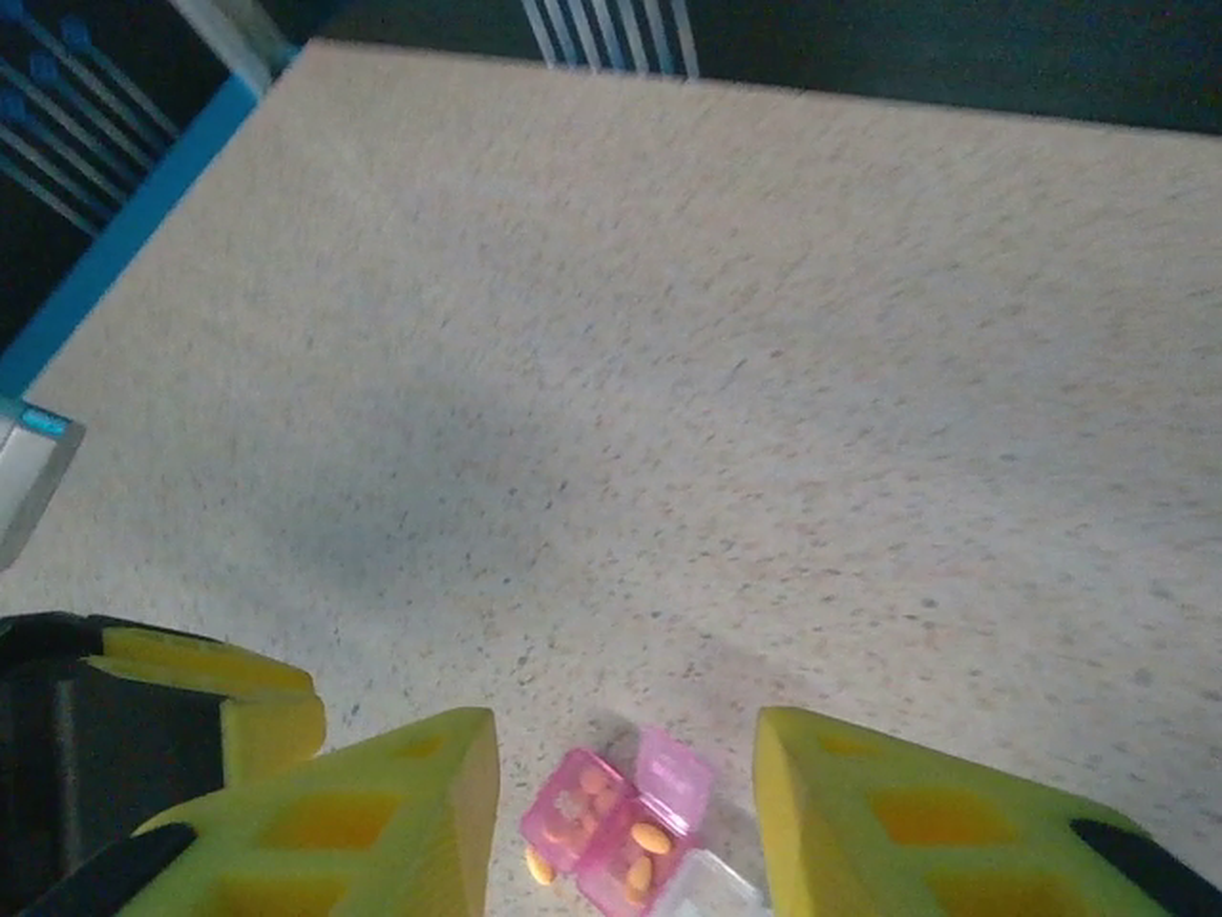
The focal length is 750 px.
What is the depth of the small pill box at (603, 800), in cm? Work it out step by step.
Real span ≈ 5.6 cm
Edges: (558, 768), (682, 857)
Span in the image = √((682 − 558)² + (857 − 768)²) = 153 px
Depth = focal length × real span ÷ span in the image = 750 × 5.6 ÷ 153 = 27.5 cm
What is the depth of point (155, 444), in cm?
46.8
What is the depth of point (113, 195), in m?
0.613
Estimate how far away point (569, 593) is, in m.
0.338
